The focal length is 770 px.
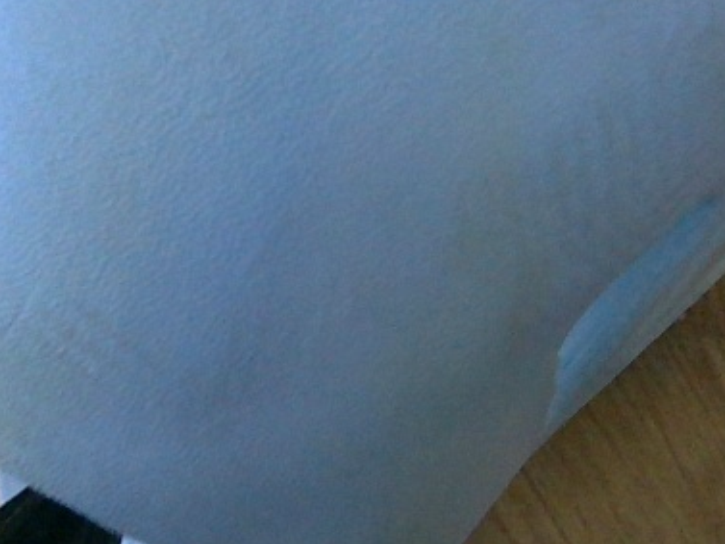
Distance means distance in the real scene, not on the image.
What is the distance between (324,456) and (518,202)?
2.8 cm

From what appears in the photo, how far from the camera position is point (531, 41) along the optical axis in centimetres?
6.1

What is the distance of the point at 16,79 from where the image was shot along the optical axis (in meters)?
0.062

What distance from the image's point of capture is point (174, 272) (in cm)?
6.1

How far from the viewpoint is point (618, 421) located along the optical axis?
0.118 meters

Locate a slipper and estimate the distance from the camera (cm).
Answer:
(327, 173), 6.0 cm

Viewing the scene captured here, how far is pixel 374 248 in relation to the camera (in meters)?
0.062

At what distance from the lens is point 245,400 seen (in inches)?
2.52

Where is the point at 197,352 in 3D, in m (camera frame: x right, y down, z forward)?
(-0.013, 0.007, 0.062)

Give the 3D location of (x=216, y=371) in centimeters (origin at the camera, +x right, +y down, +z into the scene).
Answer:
(-1.2, 0.8, 6.3)

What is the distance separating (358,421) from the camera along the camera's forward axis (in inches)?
2.64

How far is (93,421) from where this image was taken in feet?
0.208

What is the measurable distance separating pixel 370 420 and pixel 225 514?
1.5 centimetres
